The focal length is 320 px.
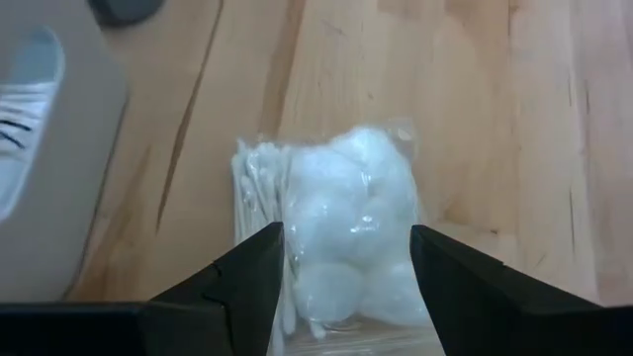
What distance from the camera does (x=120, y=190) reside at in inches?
5.58

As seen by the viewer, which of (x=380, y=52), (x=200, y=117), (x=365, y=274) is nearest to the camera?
(x=365, y=274)

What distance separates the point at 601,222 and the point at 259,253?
7.80 inches

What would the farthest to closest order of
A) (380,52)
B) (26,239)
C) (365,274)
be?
(380,52)
(365,274)
(26,239)

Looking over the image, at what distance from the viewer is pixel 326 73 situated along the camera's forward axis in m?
0.17

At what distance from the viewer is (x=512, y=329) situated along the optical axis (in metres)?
0.06

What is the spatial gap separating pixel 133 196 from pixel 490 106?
19.5cm

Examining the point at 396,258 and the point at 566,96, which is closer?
the point at 396,258

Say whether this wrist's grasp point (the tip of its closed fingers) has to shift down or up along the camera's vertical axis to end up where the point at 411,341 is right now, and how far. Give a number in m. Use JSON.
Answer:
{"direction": "down", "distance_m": 0.053}

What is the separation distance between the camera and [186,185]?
14.7 centimetres

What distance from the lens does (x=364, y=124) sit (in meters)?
0.17

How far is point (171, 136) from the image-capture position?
0.15 meters

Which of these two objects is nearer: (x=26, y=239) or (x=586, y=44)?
(x=26, y=239)

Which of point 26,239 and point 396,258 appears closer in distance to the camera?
point 26,239

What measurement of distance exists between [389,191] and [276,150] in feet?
0.17

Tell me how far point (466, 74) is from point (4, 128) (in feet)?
0.75

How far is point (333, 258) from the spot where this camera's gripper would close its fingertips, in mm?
23

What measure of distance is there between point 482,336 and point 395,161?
7.9cm

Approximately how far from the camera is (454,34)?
7.73 inches

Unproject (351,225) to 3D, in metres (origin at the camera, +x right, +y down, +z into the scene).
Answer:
(0.013, 0.018, 0.129)

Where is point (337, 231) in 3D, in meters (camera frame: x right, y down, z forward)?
(0.007, 0.021, 0.129)

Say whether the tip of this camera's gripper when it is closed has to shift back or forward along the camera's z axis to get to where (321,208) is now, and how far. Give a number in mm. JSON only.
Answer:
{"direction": "forward", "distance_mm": 20}

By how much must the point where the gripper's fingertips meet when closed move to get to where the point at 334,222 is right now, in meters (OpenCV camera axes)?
(-0.004, -0.002, 0.019)

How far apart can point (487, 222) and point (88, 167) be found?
18.5 cm

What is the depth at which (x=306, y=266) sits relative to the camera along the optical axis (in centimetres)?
12.9

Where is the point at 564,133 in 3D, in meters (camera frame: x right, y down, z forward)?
(0.147, -0.029, 0.190)

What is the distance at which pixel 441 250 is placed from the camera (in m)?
0.09
